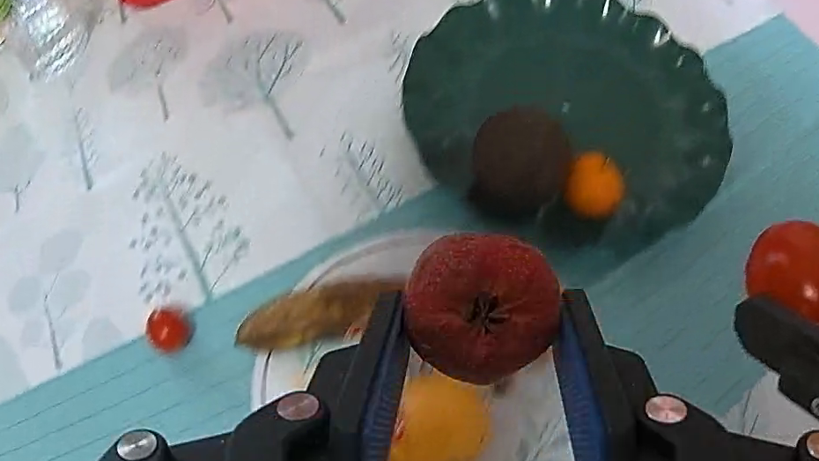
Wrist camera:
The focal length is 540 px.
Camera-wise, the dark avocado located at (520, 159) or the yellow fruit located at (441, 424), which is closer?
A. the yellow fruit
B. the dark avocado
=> A
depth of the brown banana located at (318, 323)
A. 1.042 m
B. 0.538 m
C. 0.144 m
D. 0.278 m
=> D
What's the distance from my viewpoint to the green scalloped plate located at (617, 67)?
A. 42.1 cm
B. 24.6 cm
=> A
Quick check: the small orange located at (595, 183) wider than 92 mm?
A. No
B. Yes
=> A
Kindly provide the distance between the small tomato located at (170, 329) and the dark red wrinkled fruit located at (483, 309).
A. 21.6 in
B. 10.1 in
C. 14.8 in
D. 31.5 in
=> B
